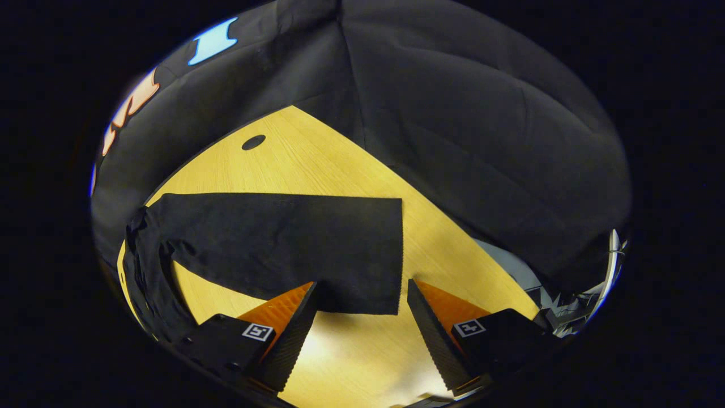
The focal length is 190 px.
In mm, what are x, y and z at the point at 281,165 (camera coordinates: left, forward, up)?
(113, 249, 95)

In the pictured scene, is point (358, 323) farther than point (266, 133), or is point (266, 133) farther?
point (266, 133)

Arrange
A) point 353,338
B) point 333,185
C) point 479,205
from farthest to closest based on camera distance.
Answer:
point 479,205 → point 333,185 → point 353,338

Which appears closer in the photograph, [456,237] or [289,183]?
[456,237]

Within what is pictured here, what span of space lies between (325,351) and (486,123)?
2.084 ft

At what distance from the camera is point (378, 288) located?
0.146 meters

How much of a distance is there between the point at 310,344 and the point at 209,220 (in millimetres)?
220

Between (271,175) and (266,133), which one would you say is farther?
(266,133)

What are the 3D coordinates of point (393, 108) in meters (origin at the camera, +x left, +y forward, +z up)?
(-0.142, 0.600, 0.504)

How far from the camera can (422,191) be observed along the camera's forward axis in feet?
2.747

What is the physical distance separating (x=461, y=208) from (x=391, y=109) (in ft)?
1.824

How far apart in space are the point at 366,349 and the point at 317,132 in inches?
14.06

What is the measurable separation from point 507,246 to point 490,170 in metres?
0.391

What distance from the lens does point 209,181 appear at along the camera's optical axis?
24.8cm

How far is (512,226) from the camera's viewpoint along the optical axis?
0.527 metres

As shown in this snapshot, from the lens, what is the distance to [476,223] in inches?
27.57

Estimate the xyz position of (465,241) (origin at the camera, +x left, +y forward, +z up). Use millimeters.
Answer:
(-106, 162, -21)

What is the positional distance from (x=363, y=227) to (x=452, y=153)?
1.906 feet

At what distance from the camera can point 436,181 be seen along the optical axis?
744 mm

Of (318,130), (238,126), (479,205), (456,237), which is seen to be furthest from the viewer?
(479,205)

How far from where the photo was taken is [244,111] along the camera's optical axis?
438 millimetres

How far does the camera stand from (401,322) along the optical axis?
0.422 ft

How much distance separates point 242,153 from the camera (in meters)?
0.281
